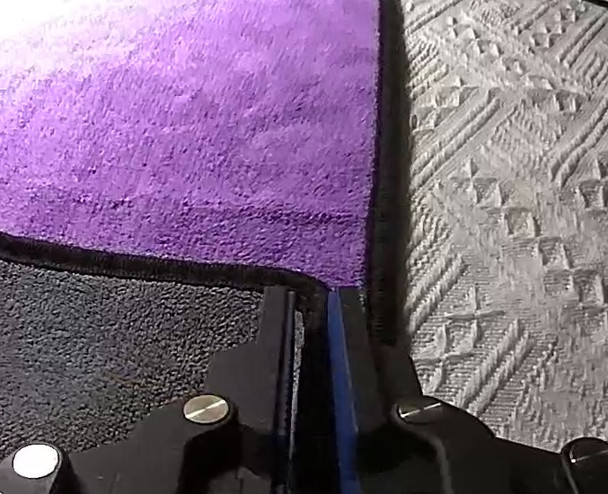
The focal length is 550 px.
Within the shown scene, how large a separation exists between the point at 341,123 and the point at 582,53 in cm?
13.8

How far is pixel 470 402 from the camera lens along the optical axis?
14.5 centimetres

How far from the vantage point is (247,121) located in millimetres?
213

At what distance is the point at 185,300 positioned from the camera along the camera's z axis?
157 mm

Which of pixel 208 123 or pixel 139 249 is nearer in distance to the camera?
pixel 139 249

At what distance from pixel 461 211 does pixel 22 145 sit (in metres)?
0.177

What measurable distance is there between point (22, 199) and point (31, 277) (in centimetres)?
4.4

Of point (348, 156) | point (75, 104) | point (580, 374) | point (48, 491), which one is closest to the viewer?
point (48, 491)

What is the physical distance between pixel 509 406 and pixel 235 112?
0.150m

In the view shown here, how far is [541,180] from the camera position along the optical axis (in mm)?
191

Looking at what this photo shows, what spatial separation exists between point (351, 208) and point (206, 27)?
140 millimetres

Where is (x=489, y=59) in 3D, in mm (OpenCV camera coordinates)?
(87, -86, 239)

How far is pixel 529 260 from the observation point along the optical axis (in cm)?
17.1

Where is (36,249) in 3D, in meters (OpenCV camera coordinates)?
(-0.090, 0.003, 0.172)

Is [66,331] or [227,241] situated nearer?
[66,331]

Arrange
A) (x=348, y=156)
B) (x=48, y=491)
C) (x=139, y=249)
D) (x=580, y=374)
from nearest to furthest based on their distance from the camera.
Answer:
(x=48, y=491) → (x=580, y=374) → (x=139, y=249) → (x=348, y=156)

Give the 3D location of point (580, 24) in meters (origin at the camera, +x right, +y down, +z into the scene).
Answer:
(0.151, -0.115, 0.255)

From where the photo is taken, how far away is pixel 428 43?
0.249 m

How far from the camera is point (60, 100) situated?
0.228 m

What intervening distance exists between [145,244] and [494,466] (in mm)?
138

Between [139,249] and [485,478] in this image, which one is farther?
[139,249]

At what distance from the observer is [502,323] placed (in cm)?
15.8

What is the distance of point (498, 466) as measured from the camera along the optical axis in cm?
6.8
